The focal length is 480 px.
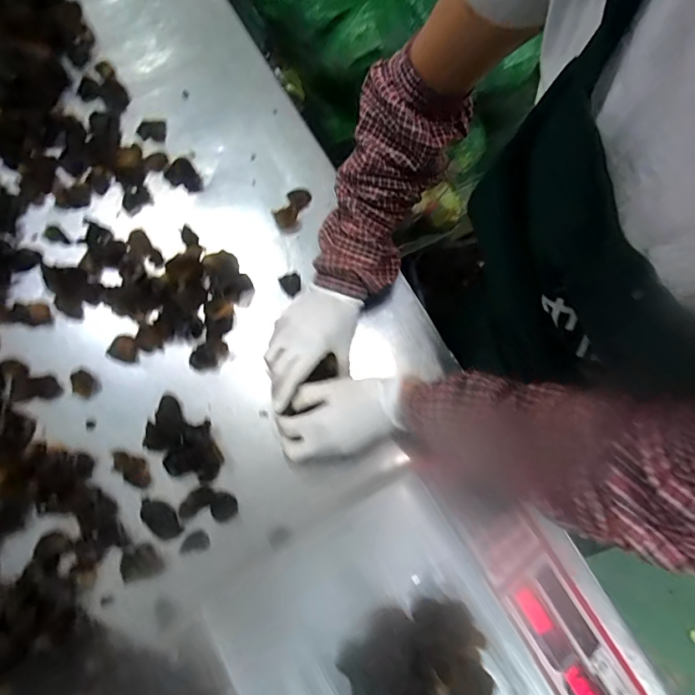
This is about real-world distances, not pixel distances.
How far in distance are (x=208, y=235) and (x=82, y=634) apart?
1.471 ft

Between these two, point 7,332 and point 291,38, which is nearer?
point 7,332

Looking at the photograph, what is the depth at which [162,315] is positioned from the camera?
555 mm

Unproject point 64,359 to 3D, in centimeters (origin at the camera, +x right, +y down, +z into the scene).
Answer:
(-33.1, 1.4, 54.7)

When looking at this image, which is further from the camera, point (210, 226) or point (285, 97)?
point (285, 97)

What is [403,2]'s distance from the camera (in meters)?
0.740

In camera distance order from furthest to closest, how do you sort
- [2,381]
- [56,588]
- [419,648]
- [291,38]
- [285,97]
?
1. [291,38]
2. [285,97]
3. [2,381]
4. [56,588]
5. [419,648]

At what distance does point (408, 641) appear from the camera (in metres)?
0.379

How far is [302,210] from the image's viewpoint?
61.8 cm

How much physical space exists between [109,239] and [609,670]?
28.19 inches

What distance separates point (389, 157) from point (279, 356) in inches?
8.91

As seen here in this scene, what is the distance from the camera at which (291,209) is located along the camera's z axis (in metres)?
0.603

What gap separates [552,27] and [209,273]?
1.362 feet

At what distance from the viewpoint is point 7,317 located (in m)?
0.576

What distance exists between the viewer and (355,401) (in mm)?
480

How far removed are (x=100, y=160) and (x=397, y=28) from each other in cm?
48.3

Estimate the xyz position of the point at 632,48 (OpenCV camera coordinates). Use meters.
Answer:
(0.137, -0.144, 0.237)

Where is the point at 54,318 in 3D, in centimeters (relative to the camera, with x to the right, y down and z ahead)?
(-35.6, -3.5, 56.9)

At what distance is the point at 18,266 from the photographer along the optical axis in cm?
58.9

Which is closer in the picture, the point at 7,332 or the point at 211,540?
the point at 211,540

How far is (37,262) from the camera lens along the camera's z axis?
59.9 cm

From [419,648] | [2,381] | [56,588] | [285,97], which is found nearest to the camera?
[419,648]

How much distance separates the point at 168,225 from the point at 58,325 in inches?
7.08
